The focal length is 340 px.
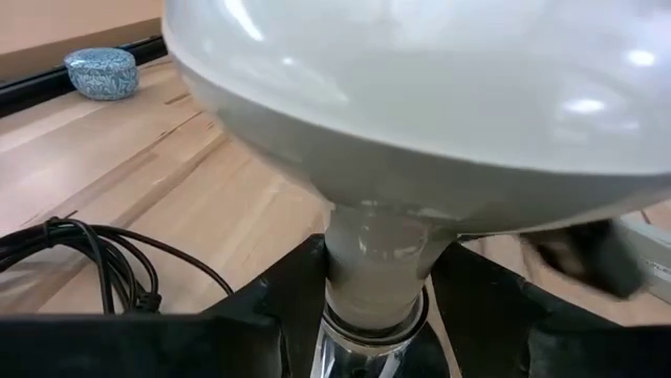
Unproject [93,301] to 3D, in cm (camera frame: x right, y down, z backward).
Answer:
(-12.7, 5.7, -17.5)

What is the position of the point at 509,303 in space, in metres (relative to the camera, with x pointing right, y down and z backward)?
(0.032, 0.021, -0.063)

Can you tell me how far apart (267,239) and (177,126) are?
174 millimetres

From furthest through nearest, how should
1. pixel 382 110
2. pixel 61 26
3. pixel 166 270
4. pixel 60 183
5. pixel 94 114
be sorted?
pixel 61 26, pixel 94 114, pixel 60 183, pixel 166 270, pixel 382 110

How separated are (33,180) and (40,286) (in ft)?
0.34

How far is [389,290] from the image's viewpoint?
3.49 inches

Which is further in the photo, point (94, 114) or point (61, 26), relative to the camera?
point (61, 26)

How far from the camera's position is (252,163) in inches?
11.60

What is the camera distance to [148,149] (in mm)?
289

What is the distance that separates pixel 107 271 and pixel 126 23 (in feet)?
1.56

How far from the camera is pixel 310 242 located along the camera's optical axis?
0.10m

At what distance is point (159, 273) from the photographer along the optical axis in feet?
0.64

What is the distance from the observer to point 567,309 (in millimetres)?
61

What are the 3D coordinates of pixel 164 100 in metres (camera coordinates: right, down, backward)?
(-0.188, -0.100, -0.364)

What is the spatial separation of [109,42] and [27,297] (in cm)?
41.3

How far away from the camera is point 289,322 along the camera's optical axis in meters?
0.07

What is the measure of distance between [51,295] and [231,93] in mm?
189

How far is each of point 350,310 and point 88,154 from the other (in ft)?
0.91

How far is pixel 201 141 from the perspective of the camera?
311 mm

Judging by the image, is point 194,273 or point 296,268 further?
point 194,273

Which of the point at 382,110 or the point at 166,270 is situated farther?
the point at 166,270

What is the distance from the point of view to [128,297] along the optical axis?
0.16 m

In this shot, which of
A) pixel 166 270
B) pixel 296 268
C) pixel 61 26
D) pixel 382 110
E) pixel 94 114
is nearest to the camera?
pixel 382 110
